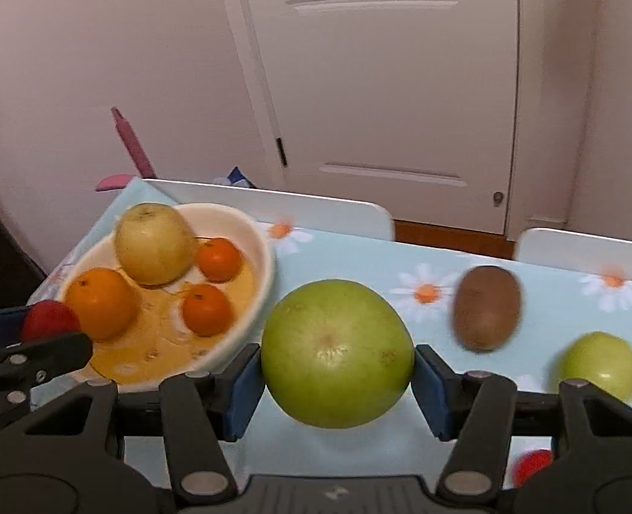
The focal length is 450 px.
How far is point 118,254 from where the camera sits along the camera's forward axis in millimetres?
360

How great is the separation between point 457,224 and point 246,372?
4.669 feet

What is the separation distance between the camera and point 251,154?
1473mm

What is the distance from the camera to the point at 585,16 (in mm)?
812

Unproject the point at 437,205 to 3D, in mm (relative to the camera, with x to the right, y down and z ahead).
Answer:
(395, -168, 1423)

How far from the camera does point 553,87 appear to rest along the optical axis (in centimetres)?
98.3

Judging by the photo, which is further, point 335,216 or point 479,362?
point 335,216

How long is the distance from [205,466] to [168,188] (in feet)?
1.381

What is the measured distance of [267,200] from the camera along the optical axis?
402mm

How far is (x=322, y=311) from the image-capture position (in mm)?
125

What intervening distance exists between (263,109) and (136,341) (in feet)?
3.944

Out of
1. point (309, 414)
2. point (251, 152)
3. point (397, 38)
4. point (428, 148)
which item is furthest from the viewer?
point (251, 152)

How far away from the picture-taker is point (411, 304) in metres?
0.330

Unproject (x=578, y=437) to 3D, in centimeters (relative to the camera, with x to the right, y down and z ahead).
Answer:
(4.6, 3.2, 6.4)

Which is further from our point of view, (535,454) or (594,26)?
(594,26)

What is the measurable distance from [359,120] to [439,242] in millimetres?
482

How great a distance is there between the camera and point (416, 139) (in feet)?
4.184

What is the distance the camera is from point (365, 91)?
1230 millimetres

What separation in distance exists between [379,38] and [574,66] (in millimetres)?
521

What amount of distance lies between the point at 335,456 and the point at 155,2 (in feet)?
3.628

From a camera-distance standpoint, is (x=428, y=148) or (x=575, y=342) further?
(x=428, y=148)

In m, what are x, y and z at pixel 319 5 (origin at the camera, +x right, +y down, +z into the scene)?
(0.002, -0.685, 1.088)

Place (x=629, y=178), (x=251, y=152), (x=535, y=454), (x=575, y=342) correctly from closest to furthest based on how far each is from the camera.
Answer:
(x=535, y=454) → (x=575, y=342) → (x=629, y=178) → (x=251, y=152)
